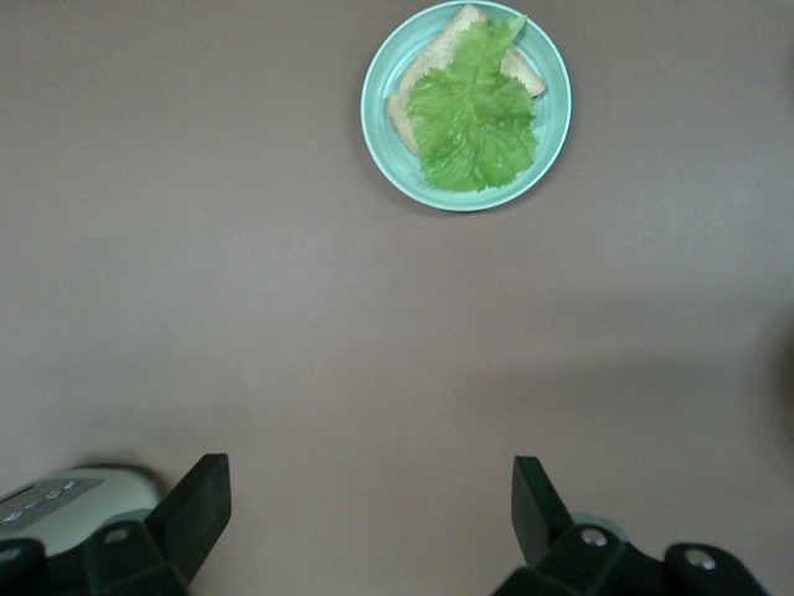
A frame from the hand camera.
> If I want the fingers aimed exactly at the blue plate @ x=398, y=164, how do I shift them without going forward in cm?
It needs 0.8 centimeters to the right and 17.2 centimeters up.
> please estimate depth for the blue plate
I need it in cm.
I'd estimate 48.0 centimeters.
